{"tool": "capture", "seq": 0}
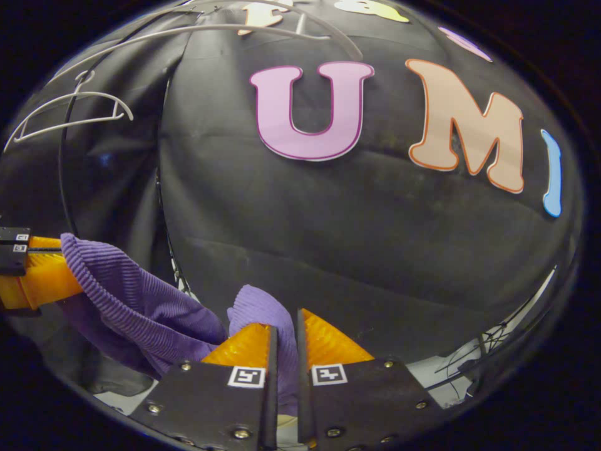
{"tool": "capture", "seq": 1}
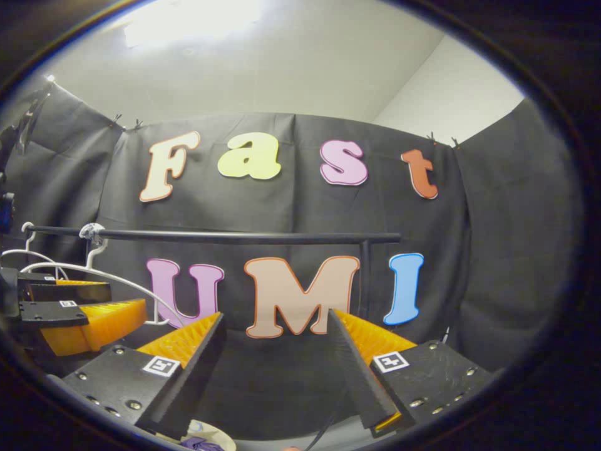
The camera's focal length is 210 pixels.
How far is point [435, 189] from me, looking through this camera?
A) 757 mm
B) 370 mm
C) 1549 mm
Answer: A)
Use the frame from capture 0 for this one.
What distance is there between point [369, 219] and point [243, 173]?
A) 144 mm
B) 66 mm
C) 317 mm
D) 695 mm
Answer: C)
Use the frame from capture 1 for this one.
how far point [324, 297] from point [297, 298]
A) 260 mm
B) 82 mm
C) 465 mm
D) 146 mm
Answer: B)
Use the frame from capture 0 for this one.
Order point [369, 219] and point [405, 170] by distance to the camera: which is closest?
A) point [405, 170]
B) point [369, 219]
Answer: A)
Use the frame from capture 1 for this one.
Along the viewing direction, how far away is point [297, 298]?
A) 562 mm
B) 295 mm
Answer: A)
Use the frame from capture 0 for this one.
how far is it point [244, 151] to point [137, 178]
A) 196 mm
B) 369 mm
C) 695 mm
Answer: B)
